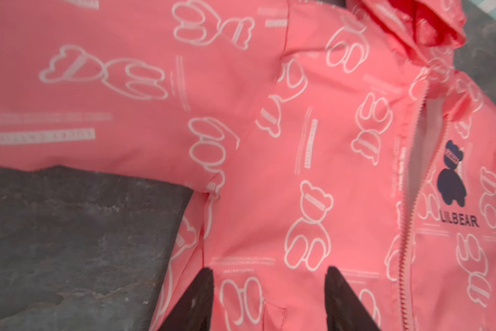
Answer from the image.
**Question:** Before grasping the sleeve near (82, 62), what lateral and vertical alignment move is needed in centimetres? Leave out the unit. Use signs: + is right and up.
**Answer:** (-11.5, +6.1)

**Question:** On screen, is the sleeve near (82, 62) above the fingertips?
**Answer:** yes

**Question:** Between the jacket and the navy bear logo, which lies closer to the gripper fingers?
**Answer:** jacket

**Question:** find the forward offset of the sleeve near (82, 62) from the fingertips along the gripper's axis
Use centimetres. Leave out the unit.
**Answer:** 9.8

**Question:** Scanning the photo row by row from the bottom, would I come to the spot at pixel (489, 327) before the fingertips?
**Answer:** yes

